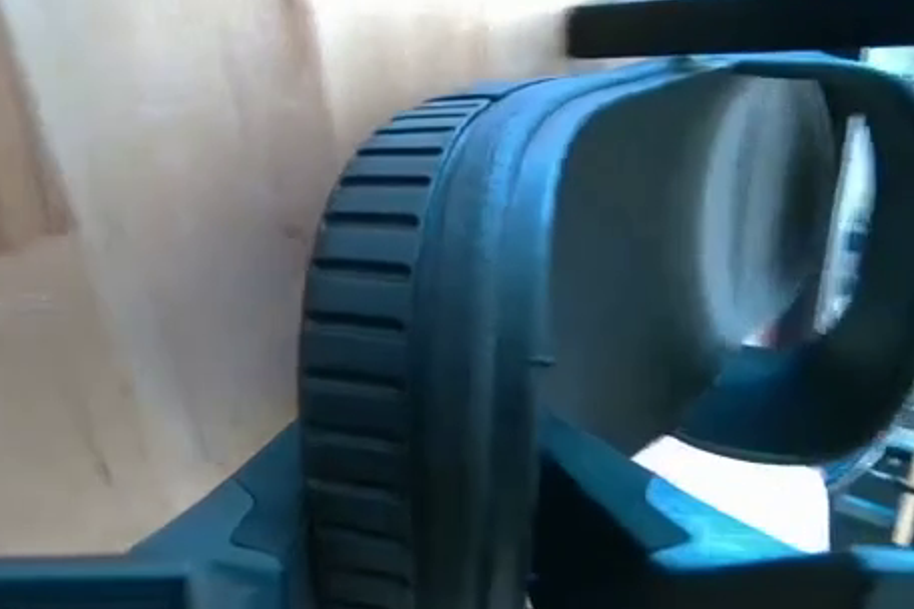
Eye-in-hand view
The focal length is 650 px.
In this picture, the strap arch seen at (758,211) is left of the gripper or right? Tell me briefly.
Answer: right
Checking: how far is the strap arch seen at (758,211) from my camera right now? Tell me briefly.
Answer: Somewhere near 8.0in.
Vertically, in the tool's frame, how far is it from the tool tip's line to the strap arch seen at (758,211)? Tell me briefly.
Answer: Go 0.6in up.
